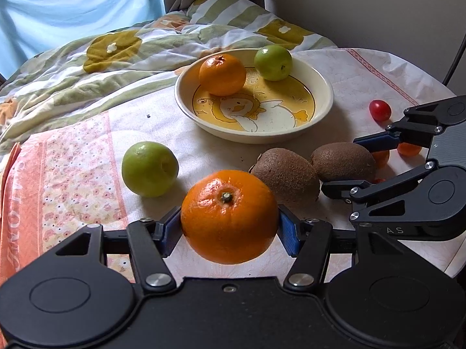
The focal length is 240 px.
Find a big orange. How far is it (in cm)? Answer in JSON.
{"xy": [229, 212], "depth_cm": 11.8}
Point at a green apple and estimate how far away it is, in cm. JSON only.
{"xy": [149, 165], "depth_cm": 20.4}
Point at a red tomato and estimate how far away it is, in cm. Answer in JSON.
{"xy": [380, 109], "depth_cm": 28.2}
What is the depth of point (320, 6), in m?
0.972
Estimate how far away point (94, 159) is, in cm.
26.6
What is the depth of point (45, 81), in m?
0.760
